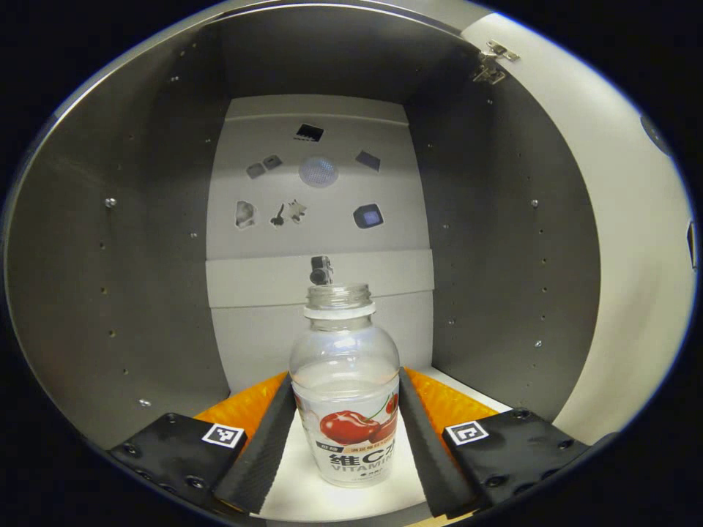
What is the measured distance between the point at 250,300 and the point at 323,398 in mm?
230

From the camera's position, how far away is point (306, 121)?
1.126 ft

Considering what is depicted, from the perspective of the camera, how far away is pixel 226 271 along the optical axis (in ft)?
0.938

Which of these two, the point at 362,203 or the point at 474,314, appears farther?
the point at 362,203

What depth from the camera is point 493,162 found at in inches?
8.60

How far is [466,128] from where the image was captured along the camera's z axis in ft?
0.799

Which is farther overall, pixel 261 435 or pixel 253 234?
pixel 253 234

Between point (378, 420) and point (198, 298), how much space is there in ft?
0.855

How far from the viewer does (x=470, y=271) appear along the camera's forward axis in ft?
0.929

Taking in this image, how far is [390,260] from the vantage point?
34.7cm

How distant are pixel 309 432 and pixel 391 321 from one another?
256 mm

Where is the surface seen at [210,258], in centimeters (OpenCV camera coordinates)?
(-19.9, -0.9, 28.8)

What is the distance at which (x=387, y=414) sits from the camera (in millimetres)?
106

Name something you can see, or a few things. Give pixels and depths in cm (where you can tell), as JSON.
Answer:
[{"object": "door", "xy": [639, 241]}, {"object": "cabinet", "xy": [118, 293]}, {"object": "bottle", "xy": [346, 388], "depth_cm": 10.1}, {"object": "pale shelf floor", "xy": [294, 490]}, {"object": "hinge", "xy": [491, 63]}, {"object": "back panel", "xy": [268, 283], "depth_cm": 29.9}]

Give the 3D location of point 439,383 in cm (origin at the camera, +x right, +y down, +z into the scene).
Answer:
(5.1, 7.8, 11.1)

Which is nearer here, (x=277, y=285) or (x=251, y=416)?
(x=251, y=416)

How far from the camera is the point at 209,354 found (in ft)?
0.813

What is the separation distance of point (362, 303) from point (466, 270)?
228 millimetres
